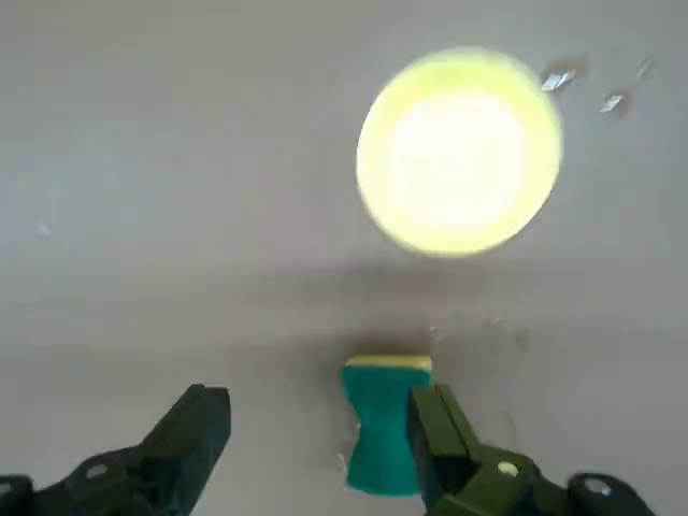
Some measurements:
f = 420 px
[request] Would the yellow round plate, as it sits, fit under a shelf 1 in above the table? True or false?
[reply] False.
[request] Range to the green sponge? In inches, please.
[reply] 11.5
